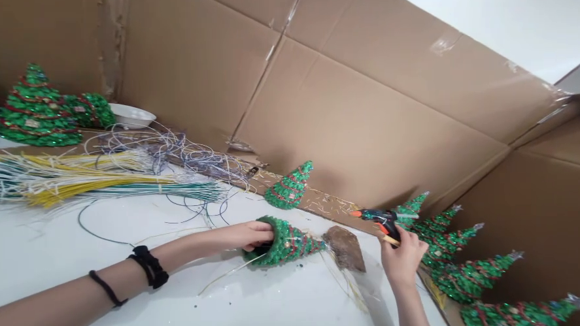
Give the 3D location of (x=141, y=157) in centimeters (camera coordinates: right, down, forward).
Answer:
(-31.2, -1.2, 46.1)

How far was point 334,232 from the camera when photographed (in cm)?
49.7

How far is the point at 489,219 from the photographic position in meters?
0.712

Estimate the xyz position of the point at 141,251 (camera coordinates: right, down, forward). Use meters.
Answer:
(-0.162, 0.129, 0.223)

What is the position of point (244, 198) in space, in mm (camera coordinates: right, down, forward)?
(-112, 118, 516)

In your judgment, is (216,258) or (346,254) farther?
(346,254)

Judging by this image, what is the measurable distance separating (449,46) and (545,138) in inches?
17.43

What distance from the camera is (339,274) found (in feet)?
1.222

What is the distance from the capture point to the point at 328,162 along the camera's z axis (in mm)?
675

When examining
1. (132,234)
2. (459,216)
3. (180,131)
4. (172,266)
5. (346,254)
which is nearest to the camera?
(172,266)

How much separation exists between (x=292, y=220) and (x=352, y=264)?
0.598 feet

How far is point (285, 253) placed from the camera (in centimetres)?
30.4

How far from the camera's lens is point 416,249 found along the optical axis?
13.26 inches

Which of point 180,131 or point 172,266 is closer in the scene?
point 172,266

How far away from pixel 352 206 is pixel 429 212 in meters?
0.305

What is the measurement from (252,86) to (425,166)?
60.0 centimetres

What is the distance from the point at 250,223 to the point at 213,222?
0.108 meters

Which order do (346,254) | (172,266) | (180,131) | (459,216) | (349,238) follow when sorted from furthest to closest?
(459,216) → (180,131) → (349,238) → (346,254) → (172,266)

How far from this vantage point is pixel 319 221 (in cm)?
53.1

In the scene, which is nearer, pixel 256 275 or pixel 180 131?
pixel 256 275

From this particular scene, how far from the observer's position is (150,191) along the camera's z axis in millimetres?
404

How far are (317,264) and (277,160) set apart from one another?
1.405 ft

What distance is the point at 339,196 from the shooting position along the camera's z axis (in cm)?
73.9
